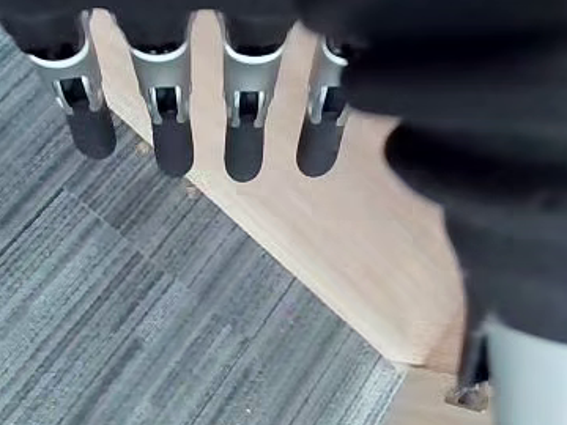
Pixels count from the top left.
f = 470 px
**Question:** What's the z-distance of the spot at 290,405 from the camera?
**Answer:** About 0.637 metres.

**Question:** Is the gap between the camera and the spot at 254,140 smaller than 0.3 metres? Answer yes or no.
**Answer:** Yes.

